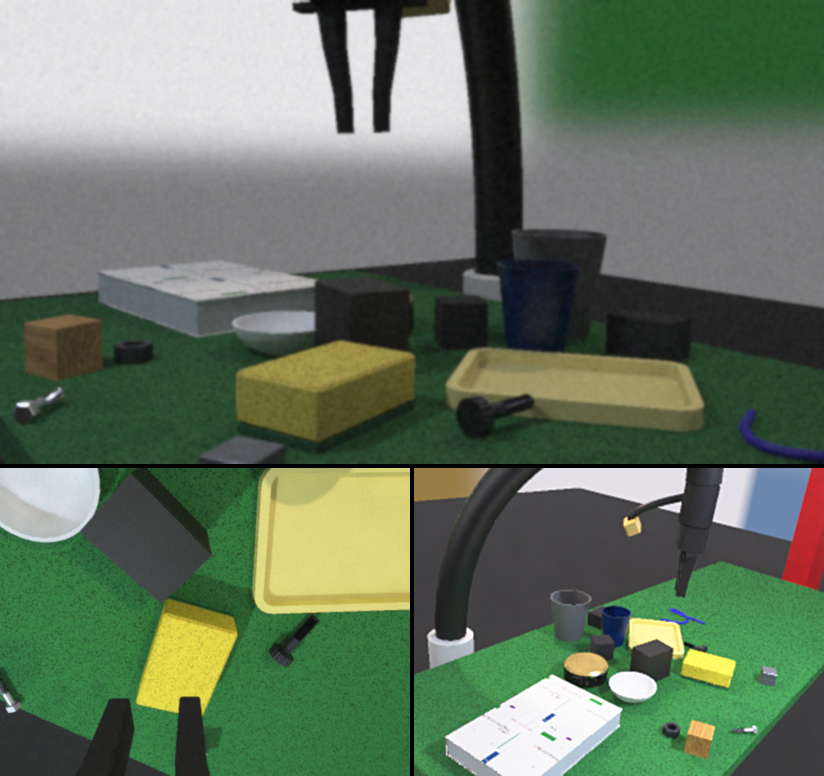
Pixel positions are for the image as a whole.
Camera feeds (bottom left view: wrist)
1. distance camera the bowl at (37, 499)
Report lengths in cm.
Depth: 26.1cm.
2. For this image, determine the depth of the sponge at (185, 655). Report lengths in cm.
It's 29.3cm away.
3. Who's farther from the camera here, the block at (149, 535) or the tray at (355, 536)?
The tray is farther.
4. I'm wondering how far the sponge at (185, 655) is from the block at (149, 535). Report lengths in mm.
Straight line: 114mm.
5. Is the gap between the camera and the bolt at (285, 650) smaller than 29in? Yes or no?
Yes
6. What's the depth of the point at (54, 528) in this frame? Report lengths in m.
The depth is 0.261m.
